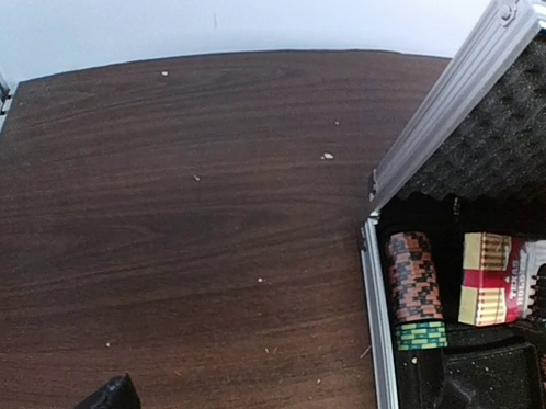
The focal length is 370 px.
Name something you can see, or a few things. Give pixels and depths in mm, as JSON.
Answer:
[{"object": "table", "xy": [143, 212], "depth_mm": 308}, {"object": "chips", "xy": [413, 285], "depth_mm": 248}]

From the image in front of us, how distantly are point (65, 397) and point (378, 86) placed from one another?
1.484 ft

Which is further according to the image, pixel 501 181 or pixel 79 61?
pixel 79 61

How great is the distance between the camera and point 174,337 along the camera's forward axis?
257 mm

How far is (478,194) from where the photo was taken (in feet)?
0.923

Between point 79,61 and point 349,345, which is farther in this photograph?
point 79,61

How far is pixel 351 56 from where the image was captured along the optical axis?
1.469 feet

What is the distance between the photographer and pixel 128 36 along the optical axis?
0.394 meters

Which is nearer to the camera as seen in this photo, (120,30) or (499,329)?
(499,329)

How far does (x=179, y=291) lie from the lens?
0.906 feet

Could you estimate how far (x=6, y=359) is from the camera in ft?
0.749

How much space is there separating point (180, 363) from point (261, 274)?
0.309 ft

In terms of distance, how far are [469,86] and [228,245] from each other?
217 mm

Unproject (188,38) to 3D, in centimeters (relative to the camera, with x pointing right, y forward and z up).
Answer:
(-10.5, 41.7, 20.4)

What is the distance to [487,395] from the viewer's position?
0.240 m

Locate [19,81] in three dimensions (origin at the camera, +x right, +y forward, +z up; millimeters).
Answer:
(-343, 401, 167)

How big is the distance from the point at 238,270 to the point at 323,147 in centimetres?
15.2

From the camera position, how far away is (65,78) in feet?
1.281
